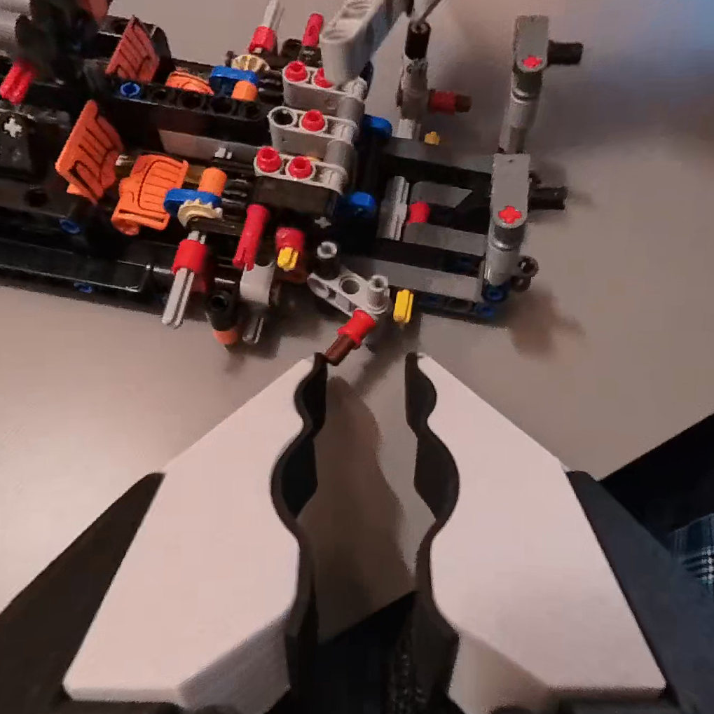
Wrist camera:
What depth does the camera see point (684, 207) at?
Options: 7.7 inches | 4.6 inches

7.7 inches

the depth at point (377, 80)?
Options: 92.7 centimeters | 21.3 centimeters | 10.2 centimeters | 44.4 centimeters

21.3 centimeters

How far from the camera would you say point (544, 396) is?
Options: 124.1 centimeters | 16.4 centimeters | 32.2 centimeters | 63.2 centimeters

16.4 centimeters

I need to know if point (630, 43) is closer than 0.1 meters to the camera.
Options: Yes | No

No

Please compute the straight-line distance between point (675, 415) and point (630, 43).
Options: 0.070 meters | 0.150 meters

0.150 meters

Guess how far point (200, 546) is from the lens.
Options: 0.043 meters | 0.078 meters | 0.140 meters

0.078 meters

